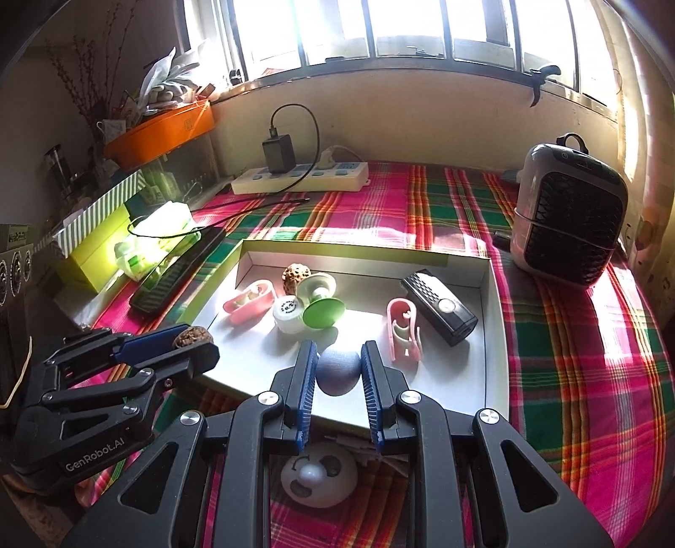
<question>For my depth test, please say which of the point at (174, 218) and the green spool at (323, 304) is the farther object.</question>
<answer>the point at (174, 218)</answer>
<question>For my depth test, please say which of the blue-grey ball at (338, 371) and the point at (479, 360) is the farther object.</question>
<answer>the point at (479, 360)</answer>
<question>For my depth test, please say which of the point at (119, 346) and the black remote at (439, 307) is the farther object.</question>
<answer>the black remote at (439, 307)</answer>
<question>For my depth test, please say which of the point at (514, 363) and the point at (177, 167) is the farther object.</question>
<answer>the point at (177, 167)</answer>
